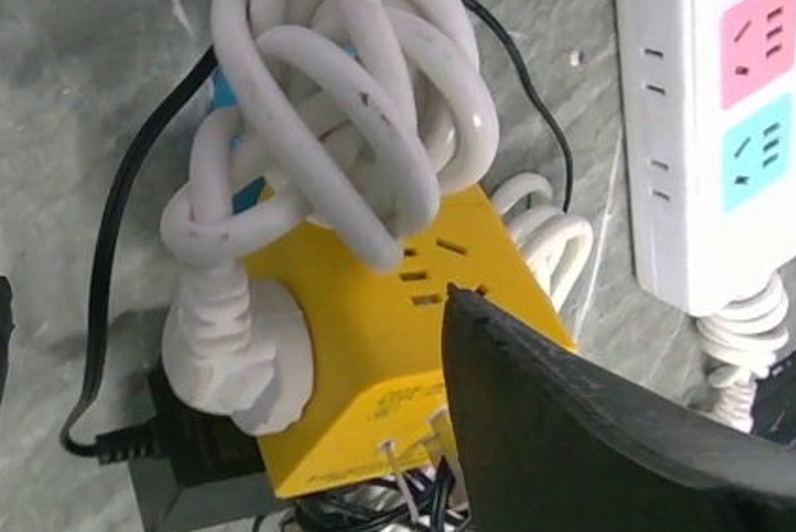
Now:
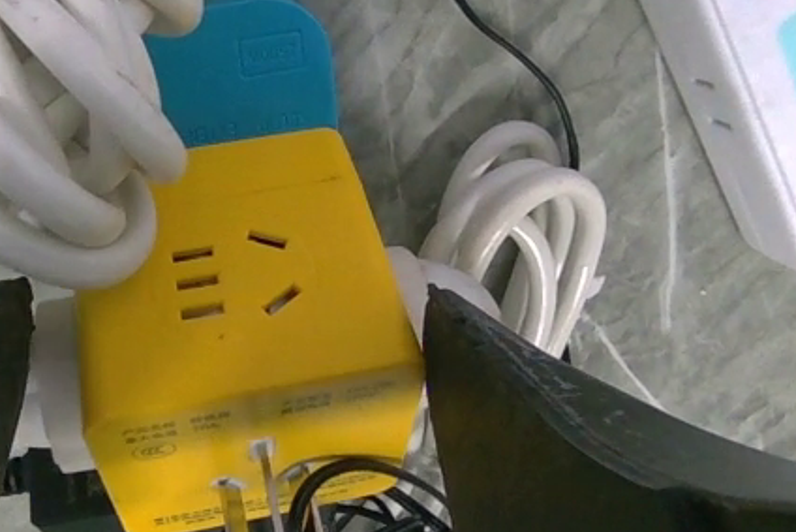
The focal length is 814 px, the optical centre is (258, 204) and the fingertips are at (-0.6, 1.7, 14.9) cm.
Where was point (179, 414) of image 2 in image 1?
[426, 382]
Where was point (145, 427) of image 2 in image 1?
[401, 390]
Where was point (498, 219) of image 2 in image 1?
[543, 249]
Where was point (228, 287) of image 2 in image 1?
[436, 282]
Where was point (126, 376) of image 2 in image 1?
[389, 348]
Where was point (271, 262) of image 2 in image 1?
[459, 265]
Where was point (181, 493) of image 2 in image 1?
[354, 452]
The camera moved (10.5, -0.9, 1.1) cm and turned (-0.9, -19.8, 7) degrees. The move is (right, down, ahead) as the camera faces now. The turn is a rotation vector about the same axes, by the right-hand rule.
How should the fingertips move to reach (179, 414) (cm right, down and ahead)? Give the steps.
Same point in image 1: (426, 382)
Lens distortion: small
With the camera's turn undone = (426, 382) rotated by (0.9, 19.8, -7) degrees = (779, 351)
Disparity in x = 779 − 179 = 600 px
Pixels from centre = 779 − 258 = 521 px
Depth = (focal length × move right − pixels from centre × move ahead) / disparity = (814 × 10.5 − 521 × 1.1) / 600 = (8547 − 573.1) / 600 = 7973.9 / 600 = 13.3 cm
Right of the camera = (x − centre x) × depth / focal length = (179 − 258) × 13.3 / 814 = -1.3 cm
Down from the camera = (y − centre y) × depth / focal length = (414 − 204) × 13.3 / 814 = 3.4 cm
Offset = (right, down, depth) − fingertips = (-1.3, 3.4, 13.3) − (-0.6, 1.7, 14.9) = (-0.7, 1.7, -1.6) cm
Would closing now pinch that exact spot? yes
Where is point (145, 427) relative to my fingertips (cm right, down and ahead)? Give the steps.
Same point in image 1: (401, 390)
Lens distortion: small
With the camera's turn undone = (401, 390) rotated by (0.9, 19.8, -7) degrees = (747, 361)
Disparity in x = 747 − 145 = 602 px
Pixels from centre = 747 − 258 = 489 px
Depth = (focal length × move right − pixels from centre × move ahead) / disparity = (814 × 10.5 − 489 × 1.1) / 602 = (8547 − 537.9) / 602 = 8009.1 / 602 = 13.3 cm
Right of the camera = (x − centre x) × depth / focal length = (145 − 258) × 13.3 / 814 = -1.8 cm
Down from the camera = (y − centre y) × depth / focal length = (427 − 204) × 13.3 / 814 = 3.6 cm
Offset = (right, down, depth) − fingertips = (-1.8, 3.6, 13.3) − (-0.6, 1.7, 14.9) = (-1.2, 1.9, -1.6) cm
Would closing now pinch that exact spot? maybe
